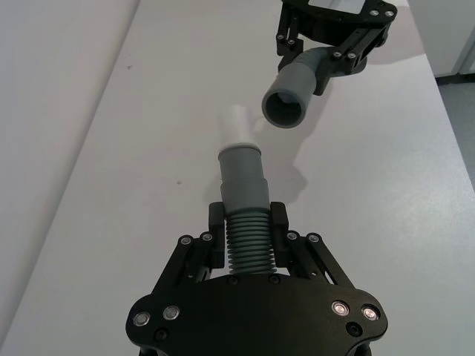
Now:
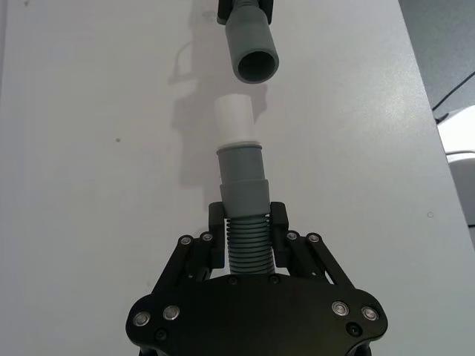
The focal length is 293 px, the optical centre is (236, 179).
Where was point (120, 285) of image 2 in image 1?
hidden
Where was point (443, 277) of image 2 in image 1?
out of view
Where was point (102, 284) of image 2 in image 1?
hidden
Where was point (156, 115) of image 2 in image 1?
hidden
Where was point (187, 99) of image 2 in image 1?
hidden
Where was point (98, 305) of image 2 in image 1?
hidden
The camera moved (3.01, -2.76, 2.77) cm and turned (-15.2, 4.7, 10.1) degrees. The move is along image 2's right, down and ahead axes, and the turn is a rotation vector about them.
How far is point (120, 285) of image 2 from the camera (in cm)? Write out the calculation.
Same point in image 1: hidden, so can't triangulate
Depth: about 21.7 cm
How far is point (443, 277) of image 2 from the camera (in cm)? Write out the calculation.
Same point in image 1: out of view, so can't triangulate
Depth: about 20.5 cm
